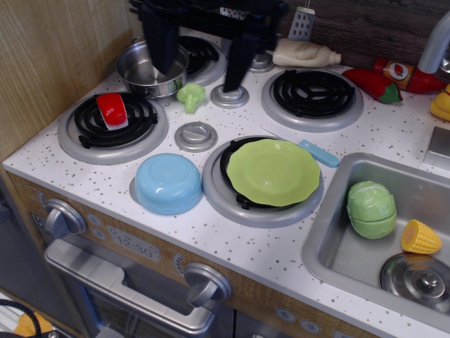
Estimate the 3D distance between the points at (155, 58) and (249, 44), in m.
0.072
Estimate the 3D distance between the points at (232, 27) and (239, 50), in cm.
1.5
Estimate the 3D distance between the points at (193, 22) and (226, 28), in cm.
2.3
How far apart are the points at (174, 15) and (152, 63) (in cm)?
4.0
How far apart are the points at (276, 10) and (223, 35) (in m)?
0.040
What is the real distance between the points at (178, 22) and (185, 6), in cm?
1.1
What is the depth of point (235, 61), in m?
0.281
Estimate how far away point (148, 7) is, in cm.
27.1
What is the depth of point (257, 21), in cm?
26.8
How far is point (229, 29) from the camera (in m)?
0.275
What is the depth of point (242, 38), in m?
0.267
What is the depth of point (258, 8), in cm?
25.8
